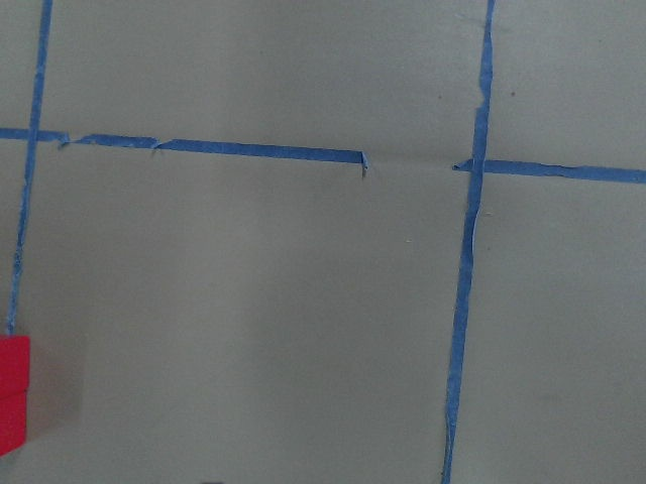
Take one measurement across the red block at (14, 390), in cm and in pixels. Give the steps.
True size ≈ 9.9 cm
Edge pixels: (14, 337), (14, 449)
Size in the image = 449 − 337 = 112 px
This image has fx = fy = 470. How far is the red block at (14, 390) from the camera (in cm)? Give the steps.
Distance from the camera = focal length × true size ÷ size in the image = 470 × 9.9 ÷ 112 = 41.5 cm
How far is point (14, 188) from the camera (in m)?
0.432
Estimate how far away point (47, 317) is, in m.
0.422
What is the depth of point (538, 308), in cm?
35.3
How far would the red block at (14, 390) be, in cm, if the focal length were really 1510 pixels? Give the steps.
Distance from the camera = focal length × true size ÷ size in the image = 1510 × 9.9 ÷ 112 = 133.5 cm
